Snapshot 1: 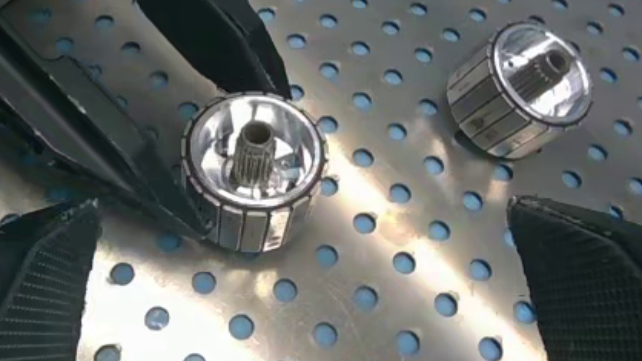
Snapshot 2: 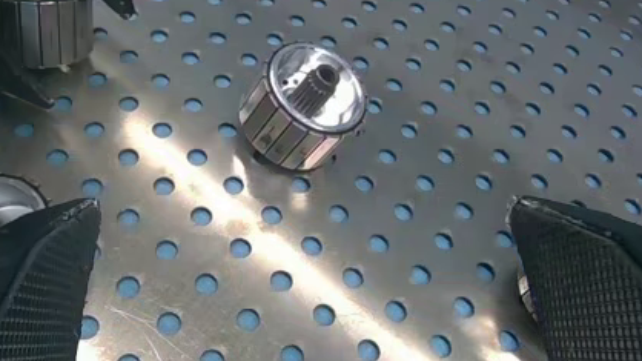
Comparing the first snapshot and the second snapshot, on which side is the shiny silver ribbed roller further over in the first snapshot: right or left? right
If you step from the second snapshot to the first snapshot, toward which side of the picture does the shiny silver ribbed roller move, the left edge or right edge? right edge
